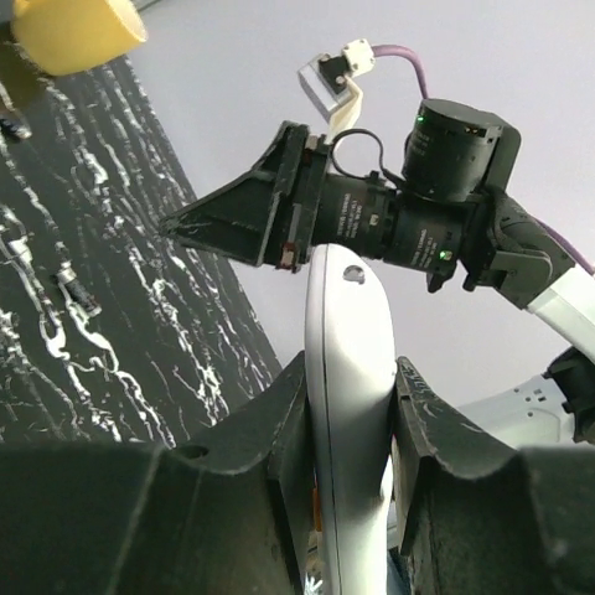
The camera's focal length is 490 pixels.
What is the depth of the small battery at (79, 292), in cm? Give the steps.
True size ≈ 4.3 cm
Edges: (59, 271), (98, 313)
Size in the image = √((98 - 59)² + (313 - 271)²) = 57 px
Depth = focal length × true size / size in the image = 490 × 4.3 / 57 = 37.0 cm
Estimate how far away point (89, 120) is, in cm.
53.5
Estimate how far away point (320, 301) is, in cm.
10.5
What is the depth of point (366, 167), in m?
0.801
